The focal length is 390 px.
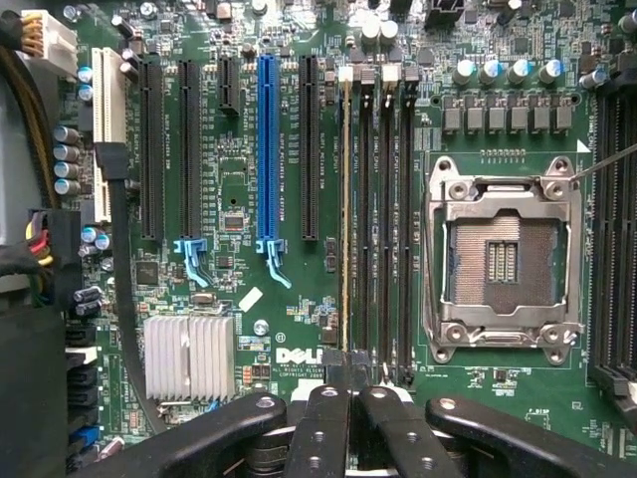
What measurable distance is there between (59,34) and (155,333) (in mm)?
156

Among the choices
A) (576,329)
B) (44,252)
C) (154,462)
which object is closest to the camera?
(154,462)

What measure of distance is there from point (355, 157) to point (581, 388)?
164 mm

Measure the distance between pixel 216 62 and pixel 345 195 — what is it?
9.7 centimetres

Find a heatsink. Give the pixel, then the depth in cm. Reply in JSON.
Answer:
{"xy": [189, 356], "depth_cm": 20.4}

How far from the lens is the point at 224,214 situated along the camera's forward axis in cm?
20.6

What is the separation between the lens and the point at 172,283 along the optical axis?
210mm

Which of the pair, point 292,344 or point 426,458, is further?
point 292,344

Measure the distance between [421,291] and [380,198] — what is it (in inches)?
2.02

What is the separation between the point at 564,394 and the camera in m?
0.198

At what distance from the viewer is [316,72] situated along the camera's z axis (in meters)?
0.193

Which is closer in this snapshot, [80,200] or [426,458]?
[426,458]

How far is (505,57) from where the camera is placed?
193 millimetres

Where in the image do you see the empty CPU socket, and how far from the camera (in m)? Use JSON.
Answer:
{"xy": [503, 262], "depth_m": 0.196}

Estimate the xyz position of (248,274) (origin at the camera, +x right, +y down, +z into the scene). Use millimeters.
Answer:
(-36, 16, 207)

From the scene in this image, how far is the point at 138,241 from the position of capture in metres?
0.210

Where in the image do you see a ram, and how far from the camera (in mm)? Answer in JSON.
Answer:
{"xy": [346, 219], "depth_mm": 196}

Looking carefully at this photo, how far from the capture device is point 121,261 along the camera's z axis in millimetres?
202

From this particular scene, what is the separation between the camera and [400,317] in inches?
7.83

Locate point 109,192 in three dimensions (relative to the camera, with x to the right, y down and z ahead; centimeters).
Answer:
(-10.1, -2.5, 19.0)
